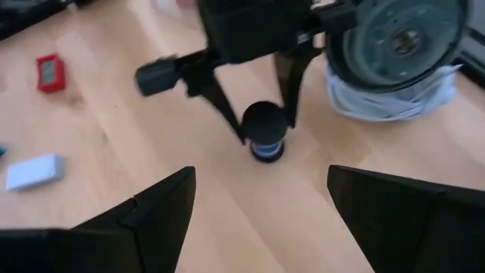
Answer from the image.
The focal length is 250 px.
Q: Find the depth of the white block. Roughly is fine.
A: 32 centimetres
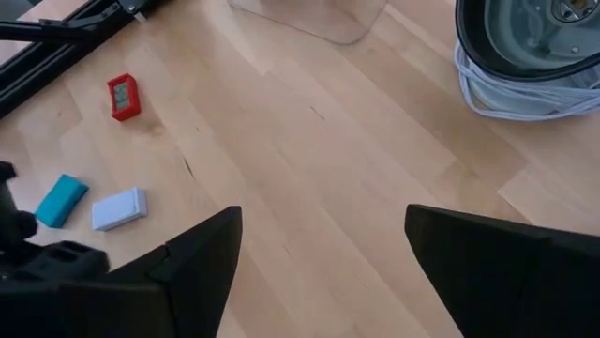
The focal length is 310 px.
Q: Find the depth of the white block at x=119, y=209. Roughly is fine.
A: 36 centimetres
